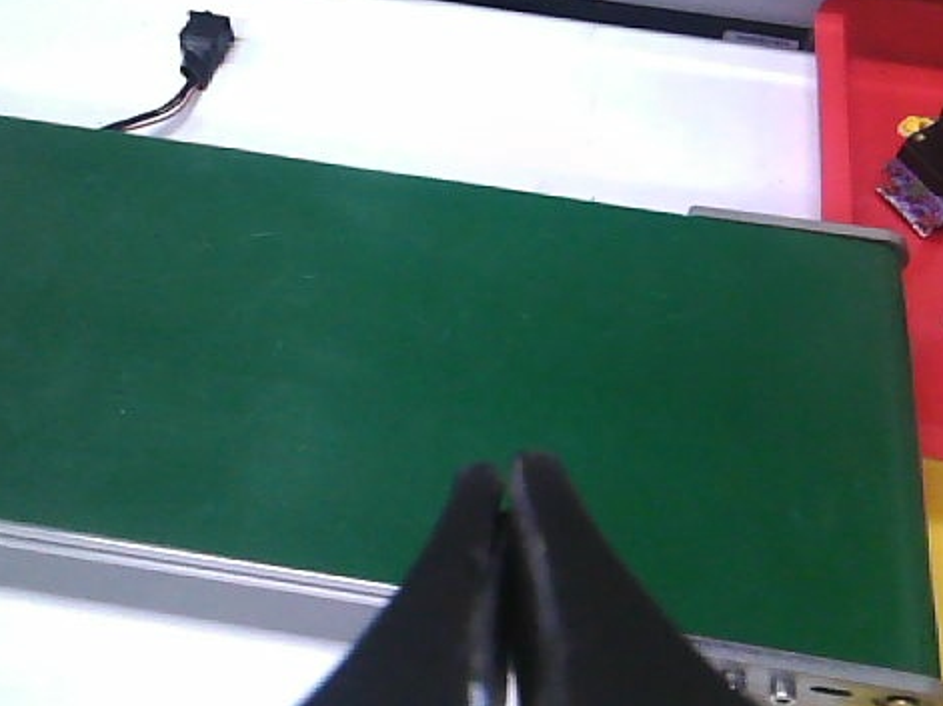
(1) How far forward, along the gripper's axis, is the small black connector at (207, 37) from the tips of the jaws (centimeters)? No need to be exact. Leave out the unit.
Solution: 39
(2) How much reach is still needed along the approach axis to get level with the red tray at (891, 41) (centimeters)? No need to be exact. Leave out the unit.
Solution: 40
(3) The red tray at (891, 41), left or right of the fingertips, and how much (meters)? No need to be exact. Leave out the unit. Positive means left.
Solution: -0.19
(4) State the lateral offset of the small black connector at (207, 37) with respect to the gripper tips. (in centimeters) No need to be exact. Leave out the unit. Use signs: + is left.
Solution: +15
